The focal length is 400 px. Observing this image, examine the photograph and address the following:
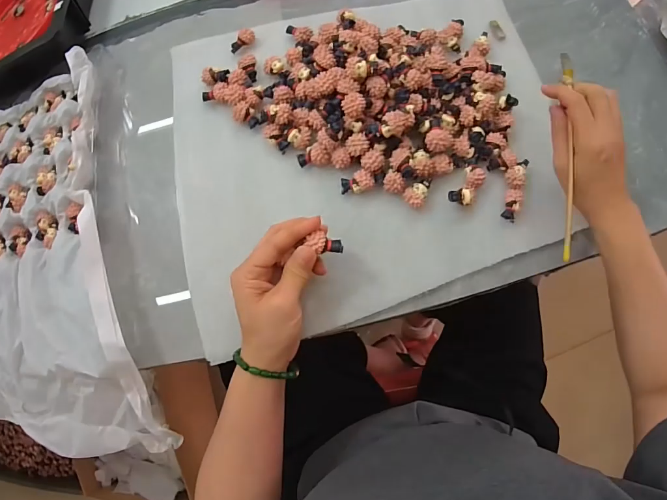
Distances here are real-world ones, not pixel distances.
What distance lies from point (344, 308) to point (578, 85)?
0.282 metres

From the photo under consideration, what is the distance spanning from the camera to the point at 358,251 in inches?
14.12

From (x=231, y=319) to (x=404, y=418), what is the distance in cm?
22.3

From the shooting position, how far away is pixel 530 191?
1.149 ft

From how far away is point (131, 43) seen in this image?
1.350ft

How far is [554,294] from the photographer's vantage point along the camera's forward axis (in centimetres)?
110.5

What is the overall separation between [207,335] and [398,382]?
379 mm

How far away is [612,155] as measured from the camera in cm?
25.7

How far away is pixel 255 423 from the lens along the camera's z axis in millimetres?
298

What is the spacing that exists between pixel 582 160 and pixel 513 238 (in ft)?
0.335

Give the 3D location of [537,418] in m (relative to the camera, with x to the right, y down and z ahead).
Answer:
(0.260, 0.233, 0.450)

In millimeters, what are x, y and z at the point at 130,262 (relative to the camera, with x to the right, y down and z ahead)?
(-206, 16, 367)

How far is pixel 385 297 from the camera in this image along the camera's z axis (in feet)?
1.146

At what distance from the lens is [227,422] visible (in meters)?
0.302

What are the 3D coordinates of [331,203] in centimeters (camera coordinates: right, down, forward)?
(-0.2, -4.2, 36.1)

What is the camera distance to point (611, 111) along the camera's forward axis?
0.843ft
